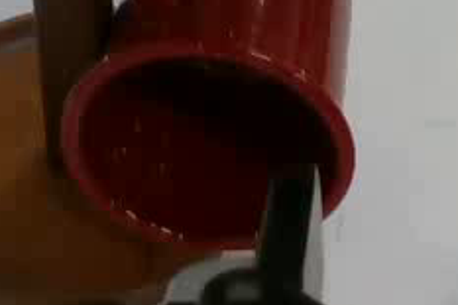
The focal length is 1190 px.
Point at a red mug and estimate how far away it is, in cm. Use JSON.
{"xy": [215, 89], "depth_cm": 47.8}
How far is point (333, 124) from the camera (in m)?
0.389
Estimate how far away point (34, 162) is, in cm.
48.1
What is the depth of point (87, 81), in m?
0.384
